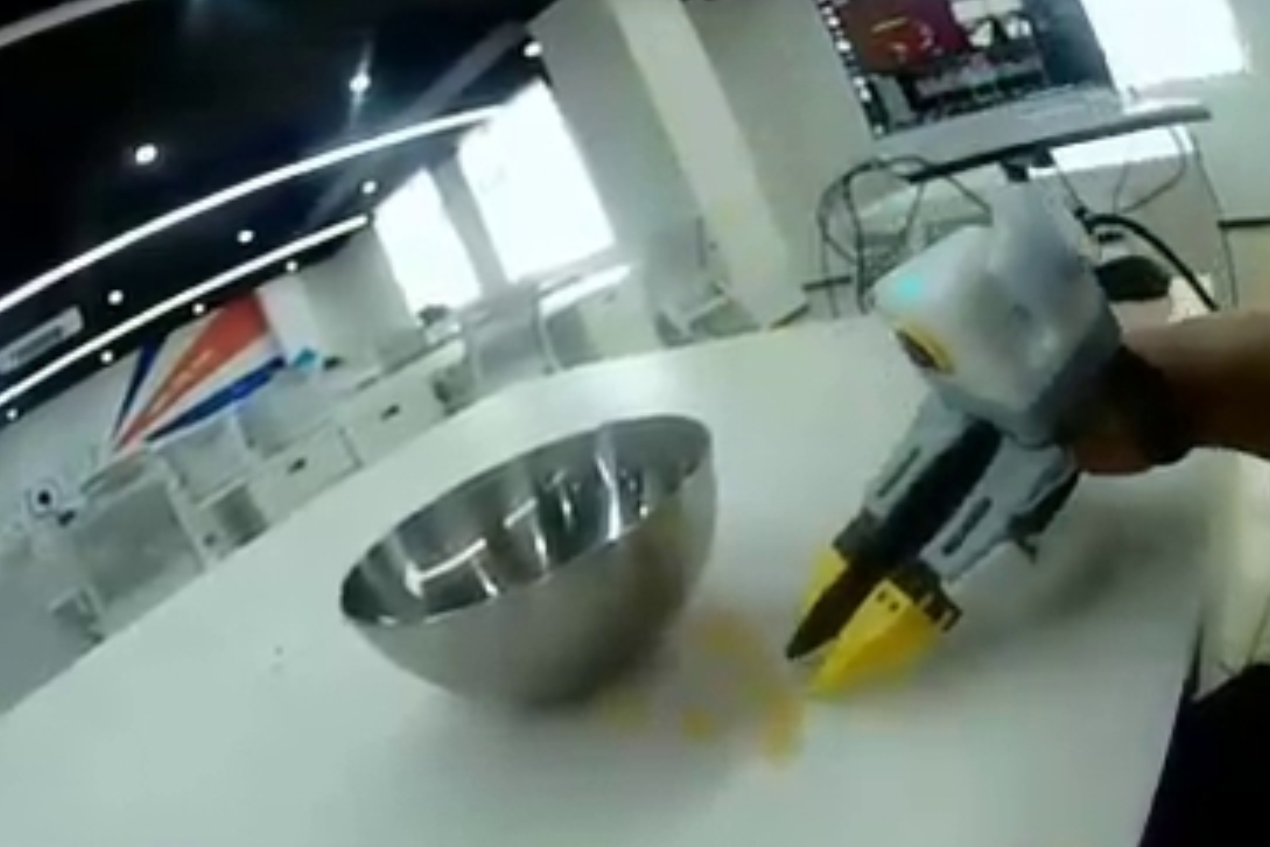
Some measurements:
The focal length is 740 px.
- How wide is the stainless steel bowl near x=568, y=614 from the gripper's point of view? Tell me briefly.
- 15 cm or so.
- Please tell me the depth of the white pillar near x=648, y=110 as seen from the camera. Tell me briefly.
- 362 cm.
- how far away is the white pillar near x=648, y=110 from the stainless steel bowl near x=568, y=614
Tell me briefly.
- About 407 cm, straight-line.
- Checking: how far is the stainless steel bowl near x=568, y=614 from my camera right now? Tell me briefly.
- 27 cm from the camera.
